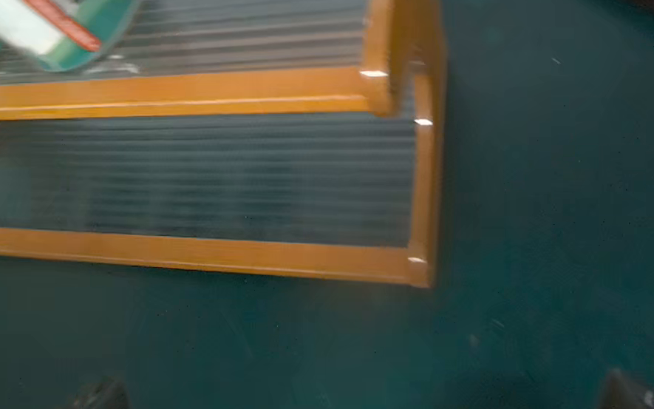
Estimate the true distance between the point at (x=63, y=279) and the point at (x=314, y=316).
8.9 inches
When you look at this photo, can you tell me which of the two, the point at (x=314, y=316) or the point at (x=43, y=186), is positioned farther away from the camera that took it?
the point at (x=43, y=186)
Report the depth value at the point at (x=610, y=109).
13.9 inches
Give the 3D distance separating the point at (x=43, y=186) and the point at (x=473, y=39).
16.4 inches
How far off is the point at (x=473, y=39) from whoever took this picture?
16.2 inches
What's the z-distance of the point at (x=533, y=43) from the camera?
15.5 inches
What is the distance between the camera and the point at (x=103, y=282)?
17.0 inches
